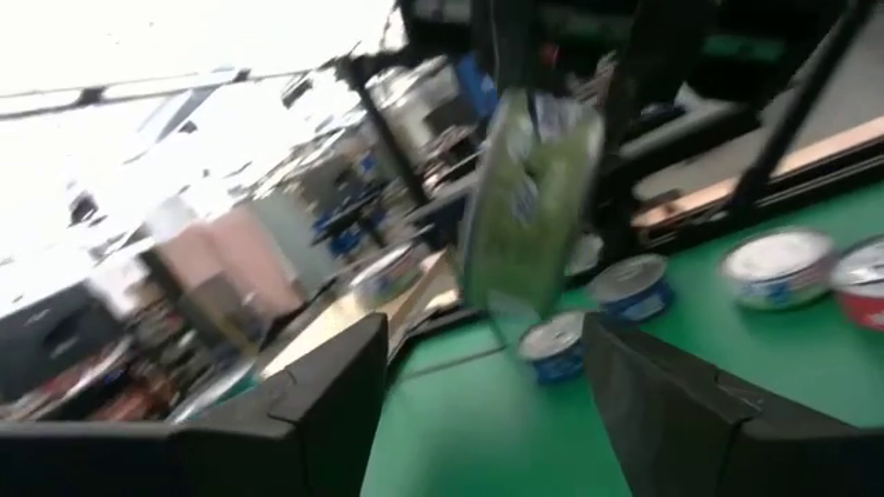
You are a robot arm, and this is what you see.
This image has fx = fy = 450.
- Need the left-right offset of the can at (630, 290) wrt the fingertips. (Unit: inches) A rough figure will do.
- 7 in to the right
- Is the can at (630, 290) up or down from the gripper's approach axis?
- down
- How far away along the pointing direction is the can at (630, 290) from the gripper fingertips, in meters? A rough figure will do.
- 0.32 m
